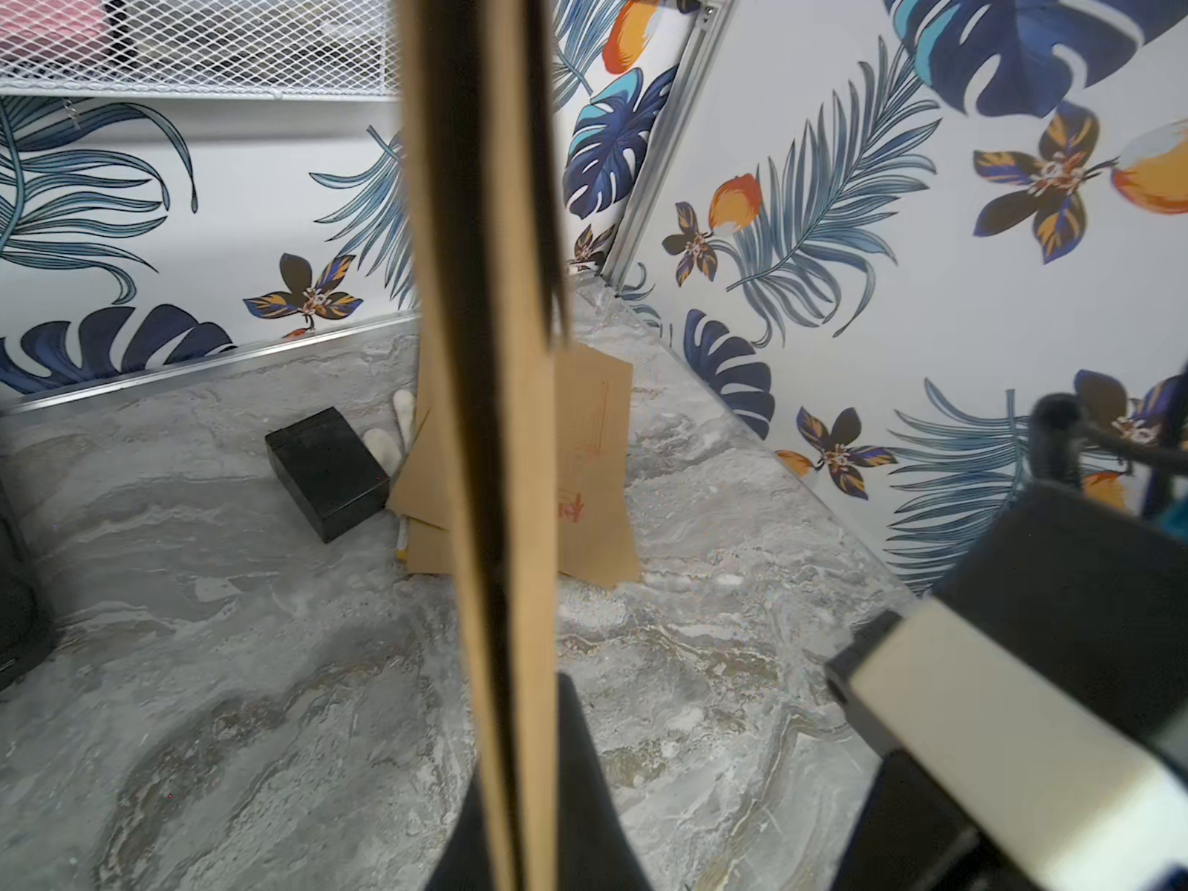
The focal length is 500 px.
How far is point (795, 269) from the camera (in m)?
0.669
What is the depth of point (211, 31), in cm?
26.3
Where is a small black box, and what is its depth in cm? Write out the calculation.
Position in the image: (327, 470)
Opposite edges: (296, 423), (363, 521)
Size in the image = sqrt((363 - 296)^2 + (521 - 423)^2) = 119 px
Actual size: about 11.1 cm
Depth = focal length * actual size / size in the image = 500 * 11.1 / 119 = 46.6 cm
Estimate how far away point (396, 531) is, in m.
0.479
